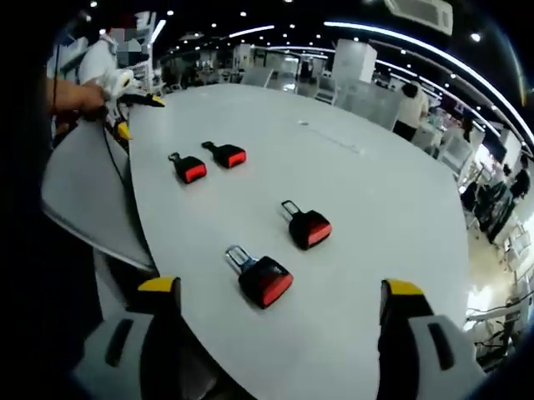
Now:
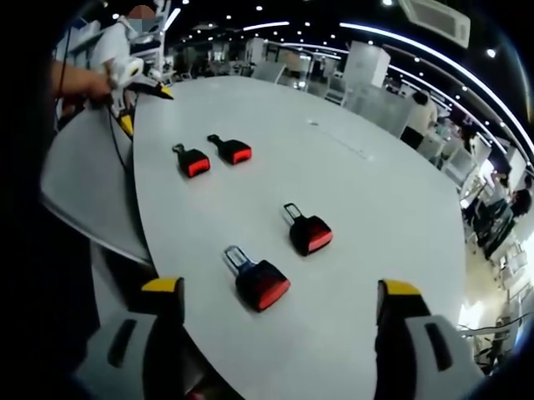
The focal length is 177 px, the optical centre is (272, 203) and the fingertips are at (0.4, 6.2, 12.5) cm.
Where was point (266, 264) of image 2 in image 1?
[268, 260]
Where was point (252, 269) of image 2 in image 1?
[254, 266]
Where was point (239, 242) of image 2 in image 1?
[239, 241]
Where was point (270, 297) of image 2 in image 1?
[274, 293]
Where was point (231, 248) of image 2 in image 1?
[233, 248]
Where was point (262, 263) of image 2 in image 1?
[263, 260]
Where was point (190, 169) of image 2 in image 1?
[187, 175]
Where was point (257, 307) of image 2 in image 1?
[261, 304]
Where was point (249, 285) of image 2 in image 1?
[253, 282]
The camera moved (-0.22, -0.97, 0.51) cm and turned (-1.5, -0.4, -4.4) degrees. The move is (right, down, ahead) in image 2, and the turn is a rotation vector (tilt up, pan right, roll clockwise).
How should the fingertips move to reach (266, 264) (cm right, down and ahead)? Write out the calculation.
Match in image 1: (268, 260)
Lens distortion: small
With the camera's turn undone = (268, 260) rotated by (1.5, 0.4, 4.4) degrees = (265, 254)
Parallax in y = 254 - 264 = -10 px
Pixels from centre = 254 - 203 = 51 px
Depth = (focal length × move down - pixels from centre × move ahead) / parallax = (177 × (-0.97) - 51 × 0.51) / (-10) = (-171.69 - 26.01) / (-10) = -197.7 / (-10) = 19.8 cm
Right of the camera ≈ -0.7 cm
Down from the camera ≈ 7.1 cm
Offset = (right, down, depth) - fingertips = (-0.7, 7.1, 19.8) - (0.4, 6.2, 12.5) = (-1.1, 0.9, 7.3) cm
Between the fingers? no
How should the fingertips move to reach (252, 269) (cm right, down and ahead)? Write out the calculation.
Match in image 1: (254, 266)
Lens distortion: small
With the camera's turn undone = (254, 266) rotated by (1.5, 0.4, 4.4) degrees = (251, 259)
Parallax in y = 259 - 269 = -10 px
Pixels from centre = 259 - 203 = 56 px
Depth = (focal length × move down - pixels from centre × move ahead) / parallax = (177 × (-0.97) - 56 × 0.51) / (-10) = (-171.69 - 28.56) / (-10) = -200.25 / (-10) = 20.0 cm
Right of the camera ≈ -2.4 cm
Down from the camera ≈ 7.9 cm
Offset = (right, down, depth) - fingertips = (-2.4, 7.9, 20.0) - (0.4, 6.2, 12.5) = (-2.8, 1.7, 7.5) cm
Between the fingers? no
